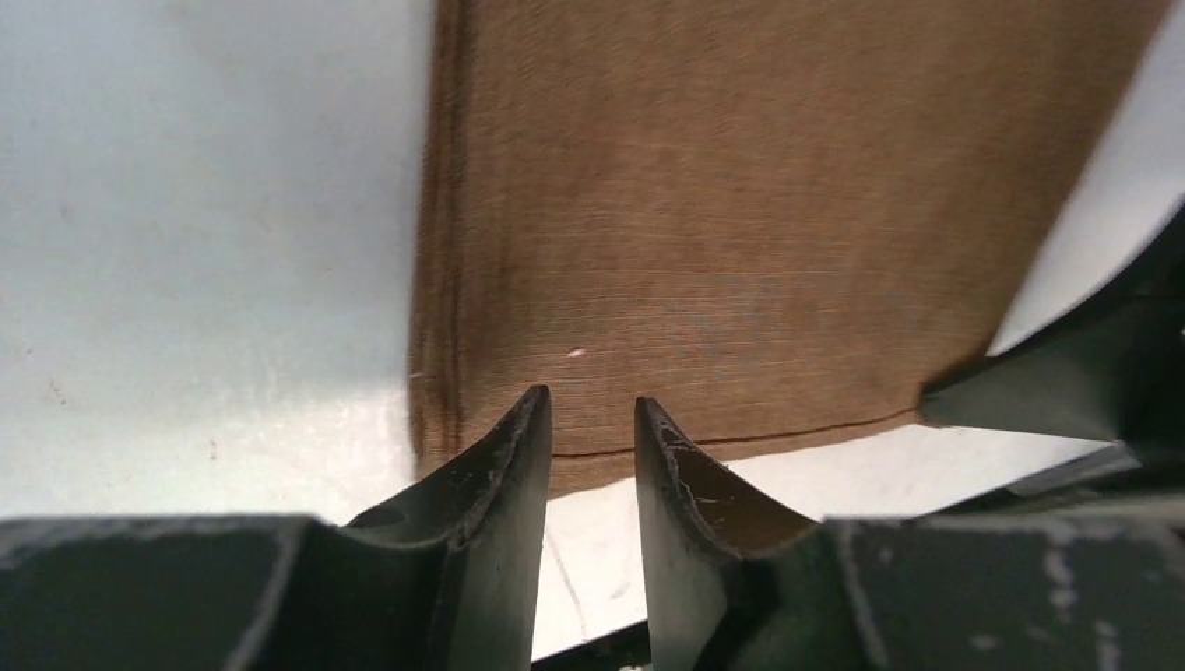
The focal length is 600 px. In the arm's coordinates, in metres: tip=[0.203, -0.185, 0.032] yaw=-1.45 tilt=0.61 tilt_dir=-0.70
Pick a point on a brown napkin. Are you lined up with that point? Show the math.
Brown napkin: at (751, 182)
Spot straight below the gripper: (550, 366)
Error right in the picture ≈ 0.063 m
Error up in the picture ≈ 0.045 m
Picture right, in the arm's axes = (cos(yaw), sin(yaw)) = (cos(-1.45), sin(-1.45)) = (0.121, -0.993)
Picture up, in the arm's axes = (-sin(yaw), cos(yaw)) = (0.993, 0.121)
Move = error right × picture right + error up × picture up = 0.063 × (0.121, -0.993) + 0.045 × (0.993, 0.121) = (0.052, -0.057) m
Goal = tip + move = (0.203, -0.185) + (0.052, -0.057) = (0.255, -0.242) m
Length of the move = √(0.052² + (-0.057)²) = 0.077 m
Lined up (within 0.02 m)? 0.077 ≥ 0.02, so no
